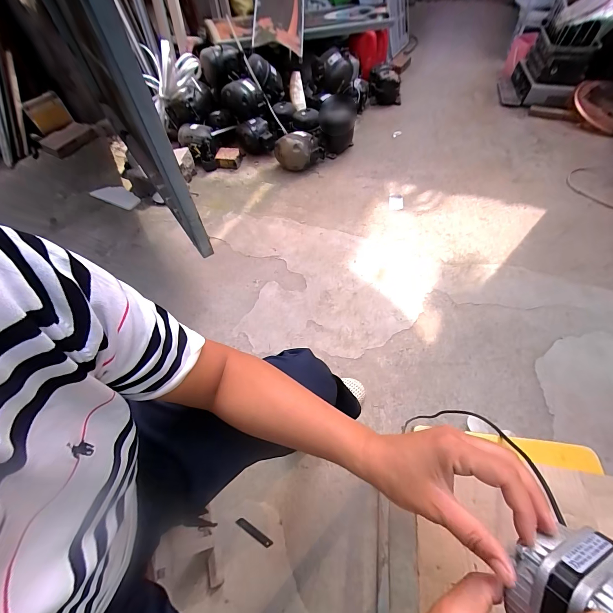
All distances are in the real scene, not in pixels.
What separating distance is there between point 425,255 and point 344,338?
49.7 centimetres

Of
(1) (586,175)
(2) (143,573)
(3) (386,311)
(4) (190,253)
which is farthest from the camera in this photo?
(1) (586,175)

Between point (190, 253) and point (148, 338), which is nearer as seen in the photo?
point (148, 338)

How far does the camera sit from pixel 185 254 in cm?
125.0

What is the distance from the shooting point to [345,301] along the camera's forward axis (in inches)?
42.01

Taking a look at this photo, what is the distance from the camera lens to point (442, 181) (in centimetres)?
142.9

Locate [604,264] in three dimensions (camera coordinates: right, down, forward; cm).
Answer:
(111.3, -15.6, 110.0)

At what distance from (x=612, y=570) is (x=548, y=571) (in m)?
0.04

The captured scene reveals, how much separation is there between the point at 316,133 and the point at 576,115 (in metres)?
1.46

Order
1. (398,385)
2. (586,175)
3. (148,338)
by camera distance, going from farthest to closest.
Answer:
(586,175)
(398,385)
(148,338)

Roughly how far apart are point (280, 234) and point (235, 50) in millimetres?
893

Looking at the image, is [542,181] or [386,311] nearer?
[386,311]

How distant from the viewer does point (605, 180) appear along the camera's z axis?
1357 mm

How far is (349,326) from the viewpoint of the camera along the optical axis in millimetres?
1008

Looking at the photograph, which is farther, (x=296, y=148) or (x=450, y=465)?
(x=296, y=148)

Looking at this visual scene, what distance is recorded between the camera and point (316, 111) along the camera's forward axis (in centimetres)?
153.0

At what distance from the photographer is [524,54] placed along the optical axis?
1868 mm

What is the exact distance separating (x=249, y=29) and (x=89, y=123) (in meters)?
0.92

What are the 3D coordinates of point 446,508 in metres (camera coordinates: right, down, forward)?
(0.110, 0.158, 0.231)

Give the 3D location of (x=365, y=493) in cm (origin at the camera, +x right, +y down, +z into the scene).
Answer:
(14.8, 46.5, 73.4)

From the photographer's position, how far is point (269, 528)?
0.71m

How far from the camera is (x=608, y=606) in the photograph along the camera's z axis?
0.579ft

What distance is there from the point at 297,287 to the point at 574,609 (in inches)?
39.51
